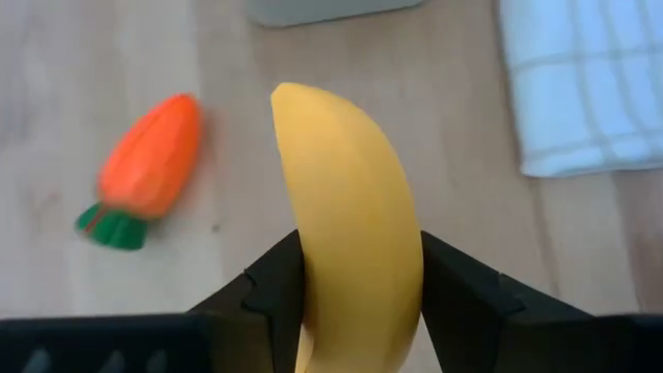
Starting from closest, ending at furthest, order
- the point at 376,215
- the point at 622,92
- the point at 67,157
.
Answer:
the point at 376,215 < the point at 622,92 < the point at 67,157

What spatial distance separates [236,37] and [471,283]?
0.200 metres

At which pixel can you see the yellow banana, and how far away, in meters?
(347, 197), 0.080 meters

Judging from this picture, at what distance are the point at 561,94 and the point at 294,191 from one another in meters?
0.167

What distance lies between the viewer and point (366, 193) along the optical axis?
0.080 meters

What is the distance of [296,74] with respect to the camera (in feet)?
0.676

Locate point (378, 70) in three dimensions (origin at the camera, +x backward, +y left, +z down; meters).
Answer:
(-0.204, -0.028, -0.070)

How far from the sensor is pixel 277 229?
7.84 inches

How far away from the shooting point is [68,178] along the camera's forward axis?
20.7cm

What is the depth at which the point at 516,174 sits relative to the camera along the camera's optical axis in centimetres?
19.5

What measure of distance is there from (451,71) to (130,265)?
0.224m

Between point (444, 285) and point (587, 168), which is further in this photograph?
point (587, 168)

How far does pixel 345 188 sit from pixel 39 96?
0.770ft

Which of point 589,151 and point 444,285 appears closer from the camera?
point 444,285

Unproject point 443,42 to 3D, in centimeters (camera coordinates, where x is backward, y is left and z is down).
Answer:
(-20.4, -6.7, -8.7)

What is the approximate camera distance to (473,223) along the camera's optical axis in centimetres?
19.4

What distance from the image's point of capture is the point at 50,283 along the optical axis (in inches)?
7.96

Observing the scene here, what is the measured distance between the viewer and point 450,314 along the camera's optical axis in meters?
0.078
